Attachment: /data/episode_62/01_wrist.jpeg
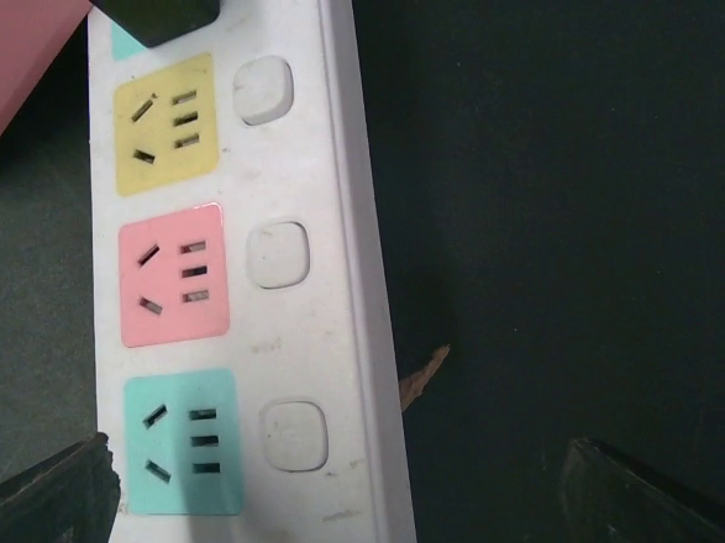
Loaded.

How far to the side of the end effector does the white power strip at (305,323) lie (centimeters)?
left 0.8
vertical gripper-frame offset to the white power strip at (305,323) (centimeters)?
up 1.8
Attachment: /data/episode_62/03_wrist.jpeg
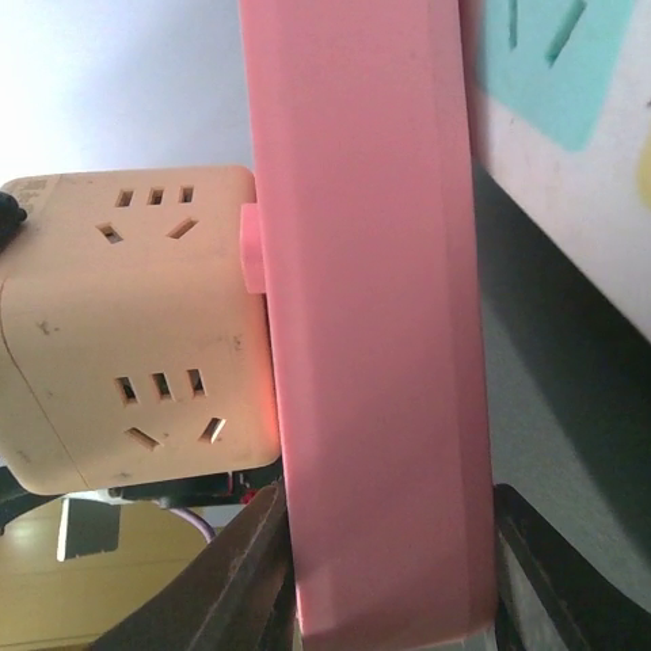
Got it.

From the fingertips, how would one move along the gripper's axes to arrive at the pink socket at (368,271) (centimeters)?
left 0.4 / up 4.7 / back 0.4
